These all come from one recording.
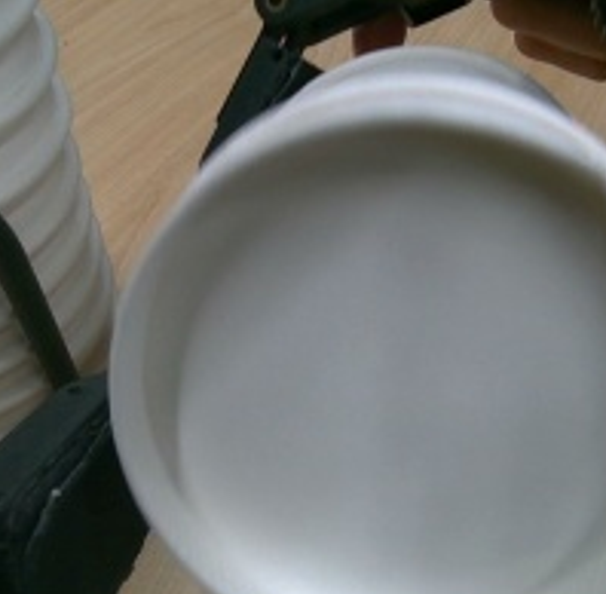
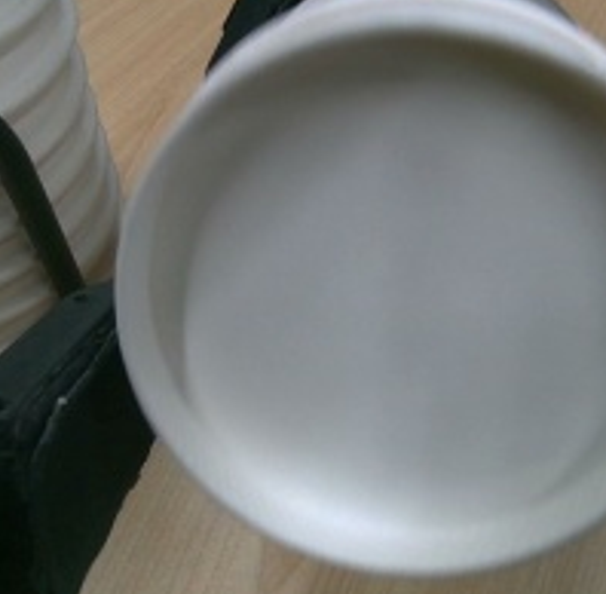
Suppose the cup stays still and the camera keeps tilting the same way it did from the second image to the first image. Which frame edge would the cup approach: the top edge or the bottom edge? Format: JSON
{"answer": "the bottom edge"}
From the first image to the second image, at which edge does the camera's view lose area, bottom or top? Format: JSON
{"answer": "top"}
